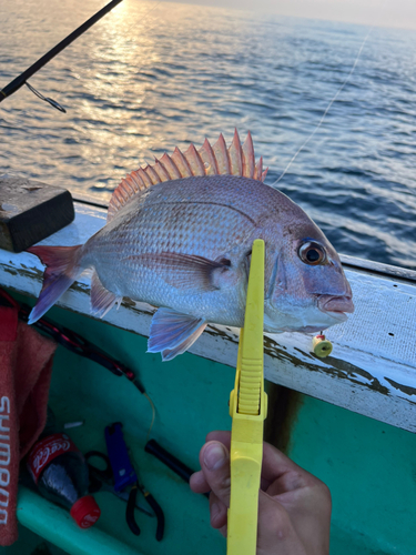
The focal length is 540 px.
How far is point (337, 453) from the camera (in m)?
0.604
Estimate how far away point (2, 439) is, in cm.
60.3
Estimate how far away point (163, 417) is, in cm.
73.0
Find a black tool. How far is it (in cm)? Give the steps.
Pixel: (129, 478)
Opposite edges: (107, 426), (158, 541)
Span in pixels = sqrt((158 - 107)^2 + (541 - 426)^2) = 126 px
Actual span: about 16.5 cm
Distance = focal length * actual span / span in pixels = 540 * 16.5 / 126 = 70.7 cm
